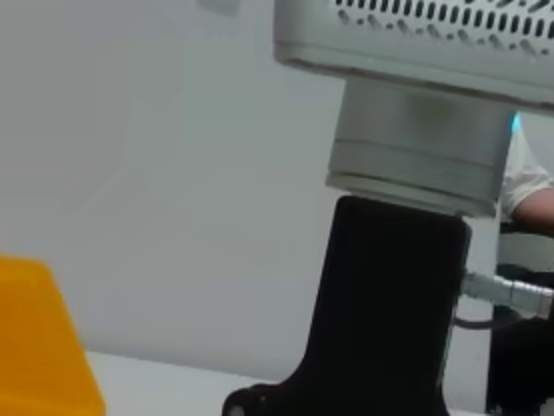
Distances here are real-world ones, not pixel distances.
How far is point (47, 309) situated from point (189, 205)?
13.31 inches

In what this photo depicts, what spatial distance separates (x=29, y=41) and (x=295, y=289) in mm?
262

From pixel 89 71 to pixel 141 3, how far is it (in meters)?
0.062

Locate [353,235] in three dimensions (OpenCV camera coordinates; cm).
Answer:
(2.5, 0.9, 40.0)

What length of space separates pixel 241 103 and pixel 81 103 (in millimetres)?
118

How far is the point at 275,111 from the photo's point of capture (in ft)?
2.752

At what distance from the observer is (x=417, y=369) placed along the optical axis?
398 millimetres

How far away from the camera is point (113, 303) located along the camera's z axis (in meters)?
0.879

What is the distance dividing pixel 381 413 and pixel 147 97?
0.493 metres

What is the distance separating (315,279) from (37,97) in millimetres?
240

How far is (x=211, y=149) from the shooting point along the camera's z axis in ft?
2.792

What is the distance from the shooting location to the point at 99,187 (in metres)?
0.871

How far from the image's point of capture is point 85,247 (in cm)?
87.8

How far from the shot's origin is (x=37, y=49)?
0.868 metres

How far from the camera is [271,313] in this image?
856 mm

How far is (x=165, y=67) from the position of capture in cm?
85.1

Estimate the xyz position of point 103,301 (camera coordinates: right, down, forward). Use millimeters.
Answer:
(-126, 68, 880)

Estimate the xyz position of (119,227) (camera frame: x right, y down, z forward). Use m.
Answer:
(-0.113, 0.014, 0.872)
